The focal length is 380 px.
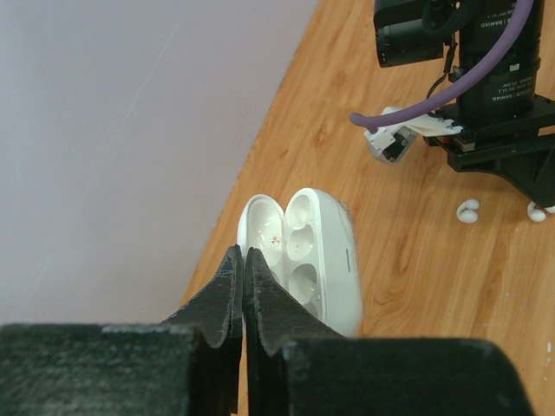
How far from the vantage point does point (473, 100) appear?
32.5cm

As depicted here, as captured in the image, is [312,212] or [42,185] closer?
[312,212]

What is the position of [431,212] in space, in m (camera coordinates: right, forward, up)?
(0.182, 0.462, -0.006)

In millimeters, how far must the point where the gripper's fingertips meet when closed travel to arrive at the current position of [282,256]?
17

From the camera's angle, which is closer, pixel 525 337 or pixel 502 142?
pixel 502 142

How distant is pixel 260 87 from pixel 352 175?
28.2 centimetres

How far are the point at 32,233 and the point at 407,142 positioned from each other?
1.503 ft

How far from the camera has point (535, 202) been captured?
374 mm

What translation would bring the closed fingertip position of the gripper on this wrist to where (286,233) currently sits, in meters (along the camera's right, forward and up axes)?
(0.017, 0.012, 0.008)

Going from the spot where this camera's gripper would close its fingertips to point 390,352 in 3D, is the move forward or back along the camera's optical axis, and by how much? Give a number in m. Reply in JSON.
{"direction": "back", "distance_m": 0.114}

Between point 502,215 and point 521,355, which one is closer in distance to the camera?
point 521,355

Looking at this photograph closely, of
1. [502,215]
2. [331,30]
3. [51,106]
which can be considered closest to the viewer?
[502,215]

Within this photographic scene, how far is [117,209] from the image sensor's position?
53.8cm

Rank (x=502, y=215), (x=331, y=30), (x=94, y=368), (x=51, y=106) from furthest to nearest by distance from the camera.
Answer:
1. (x=331, y=30)
2. (x=51, y=106)
3. (x=502, y=215)
4. (x=94, y=368)

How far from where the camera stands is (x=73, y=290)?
0.505m

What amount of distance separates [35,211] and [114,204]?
105 mm

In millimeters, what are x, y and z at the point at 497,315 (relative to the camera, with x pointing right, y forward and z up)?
(213, 378, -104)

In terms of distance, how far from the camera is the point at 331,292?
142mm

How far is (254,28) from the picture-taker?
688mm

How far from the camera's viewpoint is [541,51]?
0.475m

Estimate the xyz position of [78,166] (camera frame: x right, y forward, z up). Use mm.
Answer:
(-272, 491, 56)

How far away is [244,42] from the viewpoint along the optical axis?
26.52 inches

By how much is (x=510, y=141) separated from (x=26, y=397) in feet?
1.242

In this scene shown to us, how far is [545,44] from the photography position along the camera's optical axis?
47.6 cm

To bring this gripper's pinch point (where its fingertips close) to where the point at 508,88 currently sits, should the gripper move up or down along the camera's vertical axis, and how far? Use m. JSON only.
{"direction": "up", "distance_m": 0.114}

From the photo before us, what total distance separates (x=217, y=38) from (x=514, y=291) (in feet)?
1.825

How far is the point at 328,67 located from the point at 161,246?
1.430 feet
